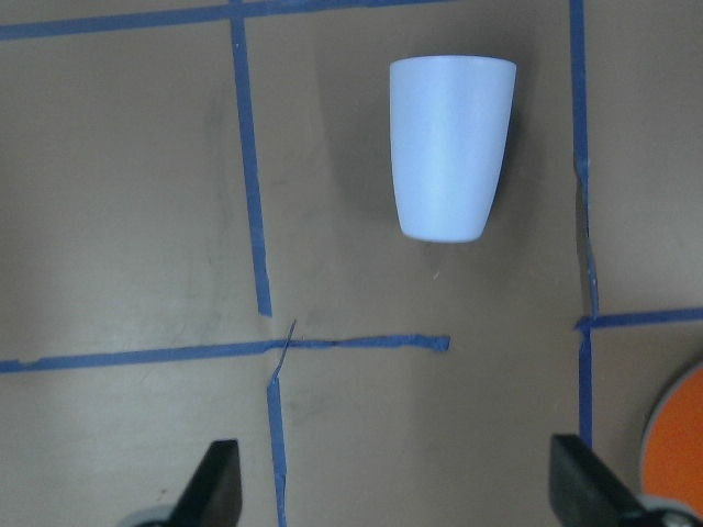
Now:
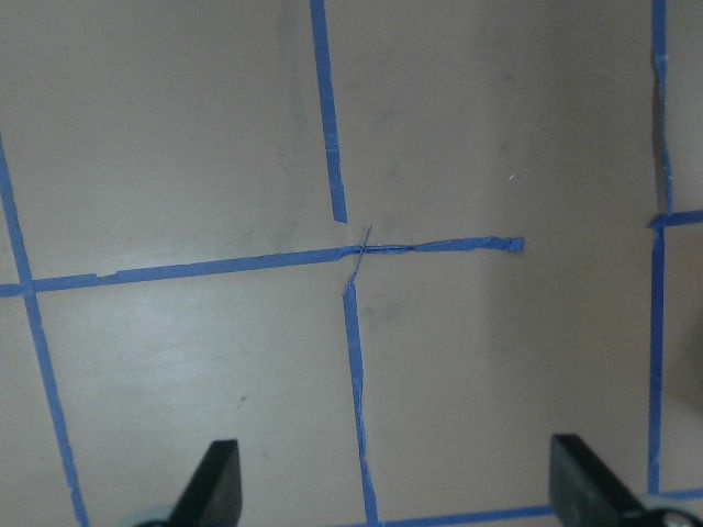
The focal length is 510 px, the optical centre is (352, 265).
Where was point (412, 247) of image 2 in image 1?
[337, 342]
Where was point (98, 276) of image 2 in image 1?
[20, 362]
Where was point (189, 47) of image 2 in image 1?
[118, 143]
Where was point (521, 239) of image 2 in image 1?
[446, 338]
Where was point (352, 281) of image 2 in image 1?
[275, 375]
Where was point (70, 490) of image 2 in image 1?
out of view
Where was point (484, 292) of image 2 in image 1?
[410, 389]
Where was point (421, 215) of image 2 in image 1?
[346, 311]
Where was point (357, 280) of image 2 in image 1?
[281, 374]
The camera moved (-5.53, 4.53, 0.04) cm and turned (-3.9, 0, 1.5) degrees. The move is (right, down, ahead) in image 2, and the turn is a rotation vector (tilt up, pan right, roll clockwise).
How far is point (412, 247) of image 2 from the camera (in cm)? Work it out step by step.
Match in image 1: (337, 342)
Lens distortion: small
Corrected for the turn = (337, 342) rotated by (3.9, 0, -1.5) degrees = (339, 307)
Parallax in x = 339 - 412 = -73 px
Pixels from centre = 339 - 352 = -13 px
Depth = (focal length * move right - pixels from centre * move ahead) / parallax = (510 * (-5.53) - (-13) * 0.04) / (-73) = (-2820.3 - (-0.52)) / (-73) = -2819.78 / (-73) = 38.6 cm
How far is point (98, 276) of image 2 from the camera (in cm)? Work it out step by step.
Match in image 1: (20, 362)
Lens distortion: small
Corrected for the turn = (20, 362) rotated by (3.9, 0, -1.5) degrees = (26, 335)
Parallax in x = 26 - 98 = -72 px
Pixels from centre = 26 - 352 = -326 px
Depth = (focal length * move right - pixels from centre * move ahead) / parallax = (510 * (-5.53) - (-326) * 0.04) / (-72) = (-2820.3 - (-13.04)) / (-72) = -2807.26 / (-72) = 39.0 cm
